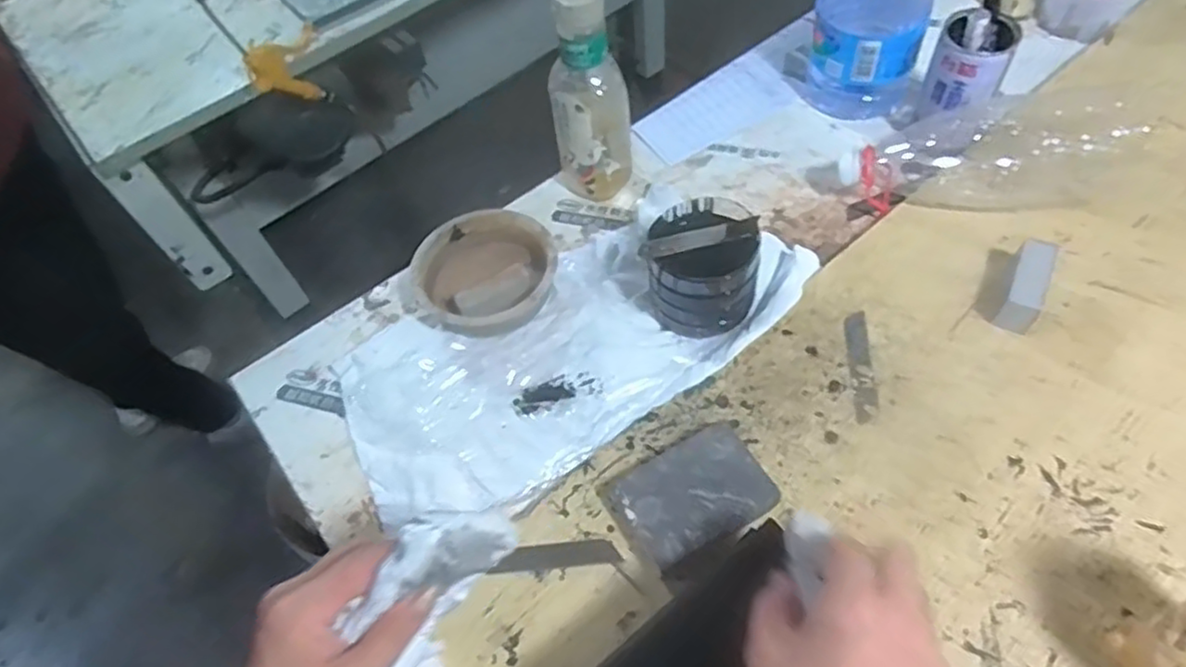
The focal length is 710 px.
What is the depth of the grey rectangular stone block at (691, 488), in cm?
49.9
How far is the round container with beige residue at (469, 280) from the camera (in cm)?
63.9
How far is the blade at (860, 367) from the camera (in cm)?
55.9
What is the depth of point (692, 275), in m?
0.546
